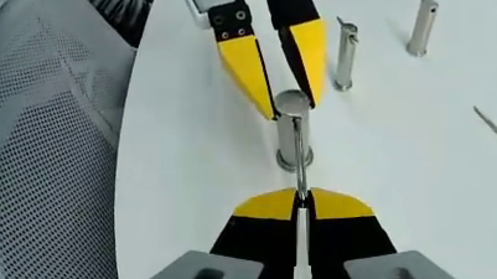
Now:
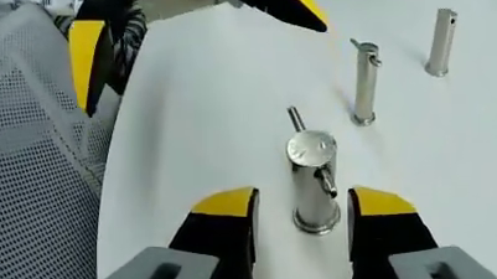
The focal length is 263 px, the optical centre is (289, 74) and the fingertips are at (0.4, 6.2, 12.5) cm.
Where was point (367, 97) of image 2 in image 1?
[346, 68]
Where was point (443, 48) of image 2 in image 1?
[423, 33]
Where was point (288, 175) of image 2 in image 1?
[272, 121]
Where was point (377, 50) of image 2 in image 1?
[356, 31]
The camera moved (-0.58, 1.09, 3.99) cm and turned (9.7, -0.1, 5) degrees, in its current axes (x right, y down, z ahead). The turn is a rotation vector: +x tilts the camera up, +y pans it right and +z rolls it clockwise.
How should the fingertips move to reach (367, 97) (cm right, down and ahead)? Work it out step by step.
Same point in image 1: (346, 68)
Lens distortion: too large to triangulate
Depth by eye ≈ 17.6 cm
Right of the camera ≈ 5.4 cm
Down from the camera ≈ 1.6 cm
Offset = (right, down, depth) - fingertips = (5.4, 1.6, 17.6) - (0.4, 6.2, 12.5) = (5.0, -4.6, 5.1) cm
Between the fingers? no
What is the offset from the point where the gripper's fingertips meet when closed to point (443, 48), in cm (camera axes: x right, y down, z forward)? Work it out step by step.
Same point in image 1: (423, 33)
Lens distortion: too large to triangulate
Depth by eye ≈ 21.7 cm
Right of the camera ≈ 14.5 cm
Down from the camera ≈ -2.4 cm
Offset = (right, down, depth) - fingertips = (14.5, -2.4, 21.7) - (0.4, 6.2, 12.5) = (14.1, -8.6, 9.2) cm
Between the fingers? no
